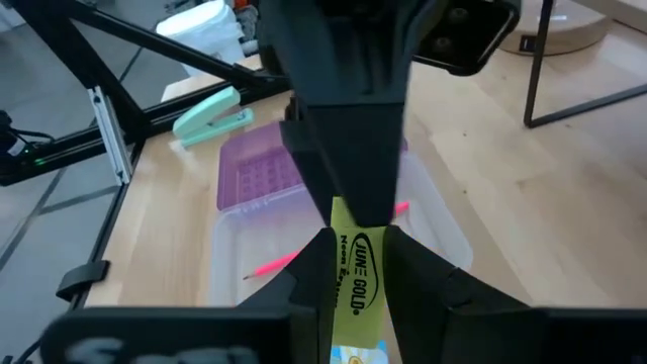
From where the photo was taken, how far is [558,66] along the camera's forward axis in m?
0.41

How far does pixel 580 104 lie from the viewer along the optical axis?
0.35 metres

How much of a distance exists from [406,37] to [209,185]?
38.4 centimetres

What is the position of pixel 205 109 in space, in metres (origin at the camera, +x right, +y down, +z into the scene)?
(-0.175, -0.110, 0.482)

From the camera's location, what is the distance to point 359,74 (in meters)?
0.09

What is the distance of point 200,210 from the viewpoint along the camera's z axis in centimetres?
40.4

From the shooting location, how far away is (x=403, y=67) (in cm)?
9.3

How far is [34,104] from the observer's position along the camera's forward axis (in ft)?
9.85

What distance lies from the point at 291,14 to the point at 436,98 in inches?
14.79

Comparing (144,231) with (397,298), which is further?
(144,231)

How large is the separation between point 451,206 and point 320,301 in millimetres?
277

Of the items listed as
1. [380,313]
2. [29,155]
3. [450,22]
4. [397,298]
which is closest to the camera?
[397,298]

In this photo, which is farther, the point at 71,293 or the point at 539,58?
the point at 71,293

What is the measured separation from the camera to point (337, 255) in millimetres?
94

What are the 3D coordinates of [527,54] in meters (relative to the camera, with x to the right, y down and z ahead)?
(0.270, -0.174, 0.432)

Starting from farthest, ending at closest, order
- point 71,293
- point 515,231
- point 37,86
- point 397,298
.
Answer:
1. point 37,86
2. point 71,293
3. point 515,231
4. point 397,298

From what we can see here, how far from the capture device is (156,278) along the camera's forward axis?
13.75 inches

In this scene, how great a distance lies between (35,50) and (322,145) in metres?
5.72

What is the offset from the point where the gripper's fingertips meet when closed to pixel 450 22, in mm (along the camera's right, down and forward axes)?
(45, -90, 35)

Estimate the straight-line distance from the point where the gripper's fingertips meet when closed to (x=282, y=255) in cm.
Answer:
22.3

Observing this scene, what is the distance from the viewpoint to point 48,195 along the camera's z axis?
6.907ft

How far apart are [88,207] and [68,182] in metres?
0.46

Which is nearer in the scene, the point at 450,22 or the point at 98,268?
the point at 450,22

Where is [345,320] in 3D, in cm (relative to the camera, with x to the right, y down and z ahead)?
(0.7, 4.4, 10.6)

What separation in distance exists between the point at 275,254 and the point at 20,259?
2.12 meters

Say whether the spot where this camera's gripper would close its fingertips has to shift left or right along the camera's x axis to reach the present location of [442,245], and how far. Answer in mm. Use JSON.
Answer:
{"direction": "right", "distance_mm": 91}

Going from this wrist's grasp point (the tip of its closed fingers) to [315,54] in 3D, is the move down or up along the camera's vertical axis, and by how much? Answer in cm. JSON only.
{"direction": "up", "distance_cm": 5.5}
